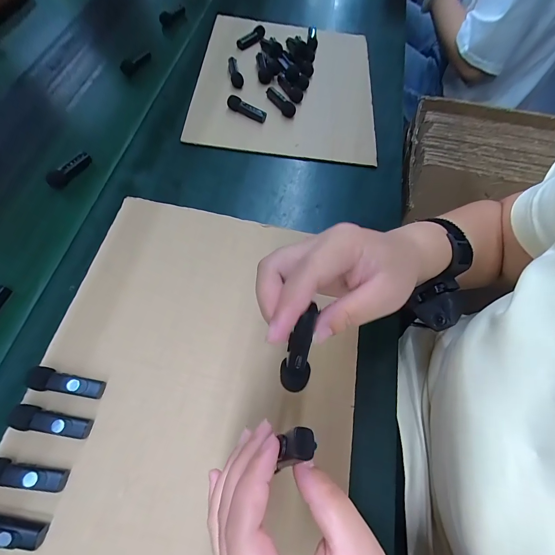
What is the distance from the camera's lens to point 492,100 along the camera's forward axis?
2.293ft

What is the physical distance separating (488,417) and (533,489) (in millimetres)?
44

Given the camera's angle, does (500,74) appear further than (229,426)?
Yes

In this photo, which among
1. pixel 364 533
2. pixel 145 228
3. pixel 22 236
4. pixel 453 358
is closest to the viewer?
pixel 364 533

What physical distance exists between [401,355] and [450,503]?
0.152 meters

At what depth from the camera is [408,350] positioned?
36.2 centimetres

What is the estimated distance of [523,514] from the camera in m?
0.183

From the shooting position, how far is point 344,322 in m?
0.190

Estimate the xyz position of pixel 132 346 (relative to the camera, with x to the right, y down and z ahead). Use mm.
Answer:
(-142, 67, 301)

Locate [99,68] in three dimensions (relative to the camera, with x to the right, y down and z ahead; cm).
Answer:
(-31.1, -36.6, 53.8)

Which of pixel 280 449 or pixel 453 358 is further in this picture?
pixel 453 358

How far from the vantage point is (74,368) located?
0.285m

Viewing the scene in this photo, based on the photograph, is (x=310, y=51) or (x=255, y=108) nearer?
(x=255, y=108)

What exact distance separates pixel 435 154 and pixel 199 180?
0.507 meters

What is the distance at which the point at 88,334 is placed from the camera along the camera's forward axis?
29.7cm

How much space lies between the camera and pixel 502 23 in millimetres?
551

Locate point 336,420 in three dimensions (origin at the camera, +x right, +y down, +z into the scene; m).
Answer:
(0.057, 0.137, 0.295)

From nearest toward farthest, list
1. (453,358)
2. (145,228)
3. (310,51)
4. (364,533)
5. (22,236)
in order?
(364,533), (453,358), (145,228), (22,236), (310,51)

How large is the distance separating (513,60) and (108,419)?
0.904 metres

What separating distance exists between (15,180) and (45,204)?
0.077m

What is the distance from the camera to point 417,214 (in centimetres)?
68.1

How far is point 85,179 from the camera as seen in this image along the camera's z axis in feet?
1.368

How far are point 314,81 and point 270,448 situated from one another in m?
0.596
